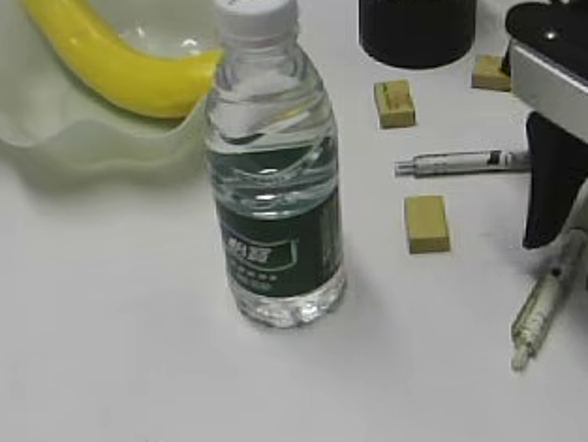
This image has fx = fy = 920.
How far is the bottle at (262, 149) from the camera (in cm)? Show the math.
Physical size ≈ 5.3 cm
Endpoints: (208, 154), (335, 144)
Size in the image = √((335 − 208)² + (154 − 144)²) = 127 px
Depth = focal length × physical size ÷ size in the image = 920 × 5.3 ÷ 127 = 38.4 cm
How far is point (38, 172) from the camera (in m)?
0.54
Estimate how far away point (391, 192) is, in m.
0.52
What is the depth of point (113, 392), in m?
0.43
